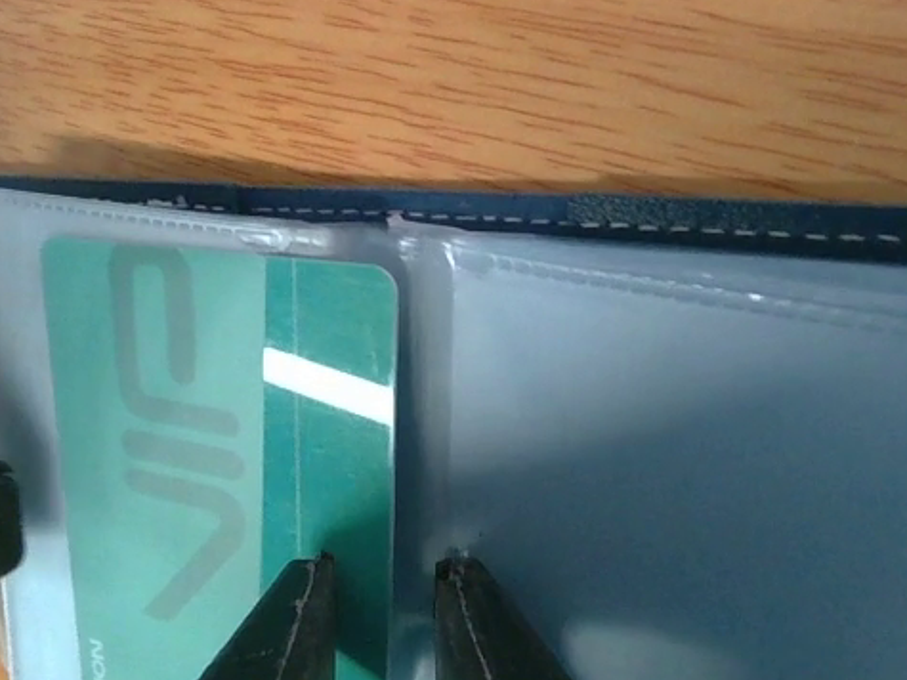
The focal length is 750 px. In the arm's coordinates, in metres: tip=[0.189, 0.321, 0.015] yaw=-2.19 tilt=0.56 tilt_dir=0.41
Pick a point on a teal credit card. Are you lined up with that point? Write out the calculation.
Teal credit card: pixel (222, 381)
Going straight down, the gripper lands at: (385, 598)
Gap right in the picture: about -0.021 m
Gap up in the picture: about 0.027 m
Picture right, in the arm's axes = (cos(yaw), sin(yaw)) = (cos(-2.19), sin(-2.19)) = (-0.580, -0.814)
Picture up, in the arm's axes = (-sin(yaw), cos(yaw)) = (0.814, -0.580)
Move = gap right * picture right + gap up * picture up = -0.021 * (-0.580, -0.814) + 0.027 * (0.814, -0.580) = (0.034, 0.001) m
New position = tip + move = (0.189, 0.321) + (0.034, 0.001) = (0.223, 0.322) m
Distance to move = sqrt(0.034^2 + 0.001^2) = 0.034 m
Lined up (within 0.02 m)? 0.034 >= 0.02, so no
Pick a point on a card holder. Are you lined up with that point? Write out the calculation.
Card holder: pixel (718, 453)
Going straight down, the gripper lands at: (385, 598)
Gap right in the picture: about 0.037 m
Gap up in the picture: about 0.025 m
Picture right, in the arm's axes = (cos(yaw), sin(yaw)) = (cos(-2.19), sin(-2.19)) = (-0.580, -0.814)
Picture up, in the arm's axes = (-sin(yaw), cos(yaw)) = (0.814, -0.580)
Move = gap right * picture right + gap up * picture up = 0.037 * (-0.580, -0.814) + 0.025 * (0.814, -0.580) = (-0.001, -0.045) m
New position = tip + move = (0.189, 0.321) + (-0.001, -0.045) = (0.188, 0.276) m
Distance to move = sqrt((-0.001)^2 + (-0.045)^2) = 0.045 m
Lined up (within 0.02 m)? 0.045 >= 0.02, so no
